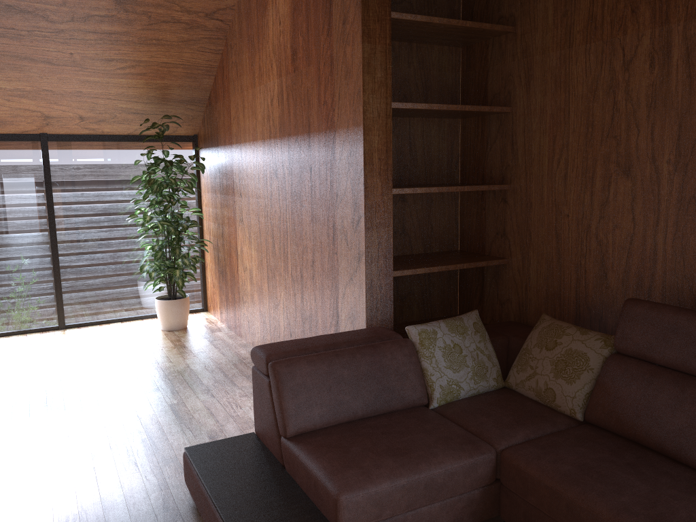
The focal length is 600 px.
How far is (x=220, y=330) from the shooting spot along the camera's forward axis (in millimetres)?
4779

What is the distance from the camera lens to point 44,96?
4.28m

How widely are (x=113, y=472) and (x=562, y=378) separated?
189 centimetres

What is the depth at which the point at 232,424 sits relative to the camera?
3.01 m

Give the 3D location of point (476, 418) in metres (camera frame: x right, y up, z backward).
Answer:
(0.45, -0.58, -2.28)

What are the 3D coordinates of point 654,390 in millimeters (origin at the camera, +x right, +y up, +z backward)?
(1008, -428, -2045)

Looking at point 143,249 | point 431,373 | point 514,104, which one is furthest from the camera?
point 143,249

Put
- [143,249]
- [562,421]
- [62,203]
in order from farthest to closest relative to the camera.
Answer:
1. [143,249]
2. [62,203]
3. [562,421]

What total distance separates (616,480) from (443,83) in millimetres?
2205

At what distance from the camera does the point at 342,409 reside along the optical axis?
2.24 metres

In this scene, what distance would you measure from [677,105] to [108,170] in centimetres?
421

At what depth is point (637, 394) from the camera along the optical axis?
6.85 ft

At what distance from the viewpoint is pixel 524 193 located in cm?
295

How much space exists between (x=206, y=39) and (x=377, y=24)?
2.04m

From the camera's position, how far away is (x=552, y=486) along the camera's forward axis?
1849 mm

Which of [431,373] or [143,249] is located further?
[143,249]

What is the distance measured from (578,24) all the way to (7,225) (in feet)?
13.9

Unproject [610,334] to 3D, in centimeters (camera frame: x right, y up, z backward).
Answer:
(108, -30, -258)

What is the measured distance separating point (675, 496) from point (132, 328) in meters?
4.18

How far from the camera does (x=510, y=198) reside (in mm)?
3047

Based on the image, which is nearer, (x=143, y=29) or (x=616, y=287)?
(x=616, y=287)

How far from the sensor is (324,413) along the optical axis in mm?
2209

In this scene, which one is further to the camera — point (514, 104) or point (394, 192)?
point (514, 104)
